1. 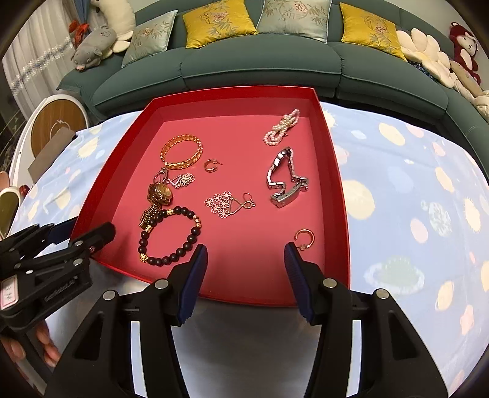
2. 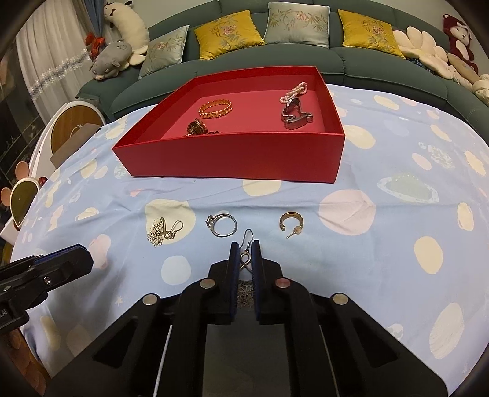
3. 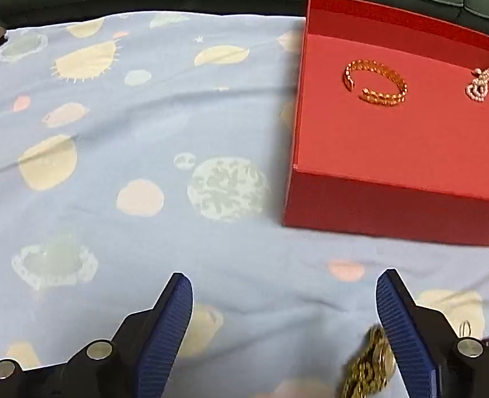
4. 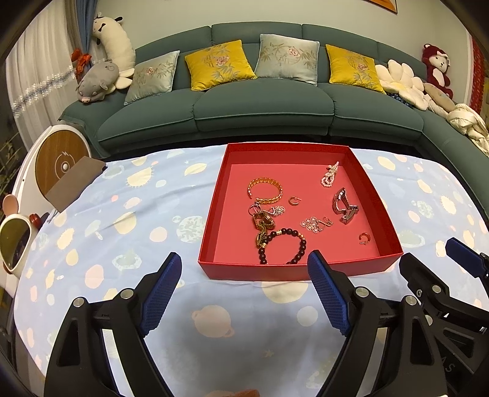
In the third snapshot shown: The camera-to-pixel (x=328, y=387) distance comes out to 14.8 centimeters.
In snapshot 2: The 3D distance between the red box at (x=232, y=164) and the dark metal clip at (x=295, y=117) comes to 11.6 centimeters.
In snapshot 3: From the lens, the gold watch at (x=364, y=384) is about 14.6 centimeters away.
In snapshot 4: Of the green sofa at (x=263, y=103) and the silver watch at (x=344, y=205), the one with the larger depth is the green sofa.
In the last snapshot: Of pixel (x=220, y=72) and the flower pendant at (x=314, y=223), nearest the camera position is the flower pendant at (x=314, y=223).
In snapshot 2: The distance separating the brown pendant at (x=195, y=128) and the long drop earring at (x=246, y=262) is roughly 18.5 centimeters.
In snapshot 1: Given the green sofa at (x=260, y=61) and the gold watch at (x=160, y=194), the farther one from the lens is the green sofa.
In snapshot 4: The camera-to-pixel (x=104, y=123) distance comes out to 88.5 centimeters.
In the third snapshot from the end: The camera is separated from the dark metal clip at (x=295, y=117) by 21.4 centimeters.
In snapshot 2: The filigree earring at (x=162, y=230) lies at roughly 15.1 centimeters from the camera.
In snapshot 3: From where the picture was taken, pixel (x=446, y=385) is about 6.1 centimeters away.
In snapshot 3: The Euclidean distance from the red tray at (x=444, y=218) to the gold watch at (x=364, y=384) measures 9.8 centimeters.
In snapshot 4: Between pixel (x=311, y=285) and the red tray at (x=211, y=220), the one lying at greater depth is the red tray at (x=211, y=220).
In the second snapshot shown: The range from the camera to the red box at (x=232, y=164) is 16.0 centimeters.
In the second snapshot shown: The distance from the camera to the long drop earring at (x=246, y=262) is 12.0 centimeters.
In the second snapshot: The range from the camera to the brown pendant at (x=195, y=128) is 22.9 centimeters.
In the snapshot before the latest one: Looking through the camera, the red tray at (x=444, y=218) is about 17.2 centimeters away.
